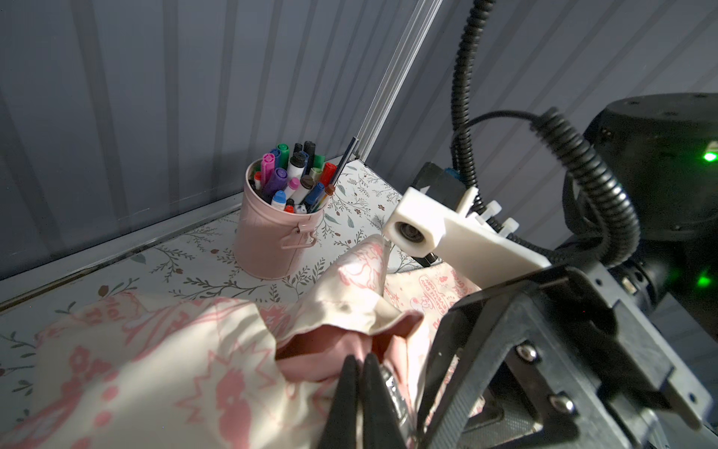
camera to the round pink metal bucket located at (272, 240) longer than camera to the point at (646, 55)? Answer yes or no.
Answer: no
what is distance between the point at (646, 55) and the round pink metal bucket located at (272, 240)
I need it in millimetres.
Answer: about 628 millimetres
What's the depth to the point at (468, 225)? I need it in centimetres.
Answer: about 13.4 centimetres
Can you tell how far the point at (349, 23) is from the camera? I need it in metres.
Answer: about 0.391 metres
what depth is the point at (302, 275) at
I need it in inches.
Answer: about 13.8 inches
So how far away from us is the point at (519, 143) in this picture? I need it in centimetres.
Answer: about 52.7 centimetres
